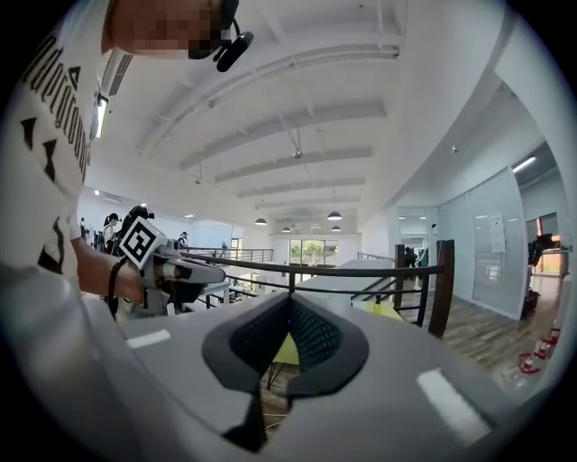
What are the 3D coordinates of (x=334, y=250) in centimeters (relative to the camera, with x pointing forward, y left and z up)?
(672.5, -223.6, -110.4)

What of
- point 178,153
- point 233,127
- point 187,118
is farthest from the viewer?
point 178,153

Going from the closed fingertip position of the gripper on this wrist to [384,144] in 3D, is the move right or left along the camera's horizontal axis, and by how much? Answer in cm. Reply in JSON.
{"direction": "right", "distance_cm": 200.7}

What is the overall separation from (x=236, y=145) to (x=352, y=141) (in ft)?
9.54

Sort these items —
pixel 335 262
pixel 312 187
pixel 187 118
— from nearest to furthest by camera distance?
pixel 187 118 → pixel 312 187 → pixel 335 262

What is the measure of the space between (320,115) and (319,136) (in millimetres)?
697

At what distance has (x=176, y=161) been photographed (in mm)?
3411

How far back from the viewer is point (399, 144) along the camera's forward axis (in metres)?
1.61

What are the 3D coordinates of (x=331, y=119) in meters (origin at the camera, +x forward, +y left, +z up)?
(2.161, -0.794, 2.116)

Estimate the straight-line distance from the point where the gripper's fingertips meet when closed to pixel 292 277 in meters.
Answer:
1.43

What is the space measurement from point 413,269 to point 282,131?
10.462 feet

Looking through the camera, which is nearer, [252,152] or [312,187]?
[252,152]

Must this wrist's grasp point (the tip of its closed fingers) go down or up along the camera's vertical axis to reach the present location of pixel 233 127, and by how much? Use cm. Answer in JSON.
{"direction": "up", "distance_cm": 232.9}

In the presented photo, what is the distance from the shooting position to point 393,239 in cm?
320.7

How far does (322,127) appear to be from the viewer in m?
2.55

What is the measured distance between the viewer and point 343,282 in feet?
8.07

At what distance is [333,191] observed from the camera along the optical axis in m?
5.59

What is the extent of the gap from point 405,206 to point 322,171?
2.86 m

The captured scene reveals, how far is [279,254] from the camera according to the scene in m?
7.12

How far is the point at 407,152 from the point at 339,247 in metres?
5.75

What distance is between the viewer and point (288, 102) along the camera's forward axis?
77.82 inches

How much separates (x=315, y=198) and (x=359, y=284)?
4.66 meters

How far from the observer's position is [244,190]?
243.84 inches

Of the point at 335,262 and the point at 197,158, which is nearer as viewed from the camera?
the point at 197,158

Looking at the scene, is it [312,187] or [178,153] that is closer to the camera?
[178,153]

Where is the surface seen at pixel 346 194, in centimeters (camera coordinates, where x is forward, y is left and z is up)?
(593.3, -260.7, 159.0)

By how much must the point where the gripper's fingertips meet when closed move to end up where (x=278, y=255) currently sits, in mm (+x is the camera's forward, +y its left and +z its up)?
(7002, 636, -1380)
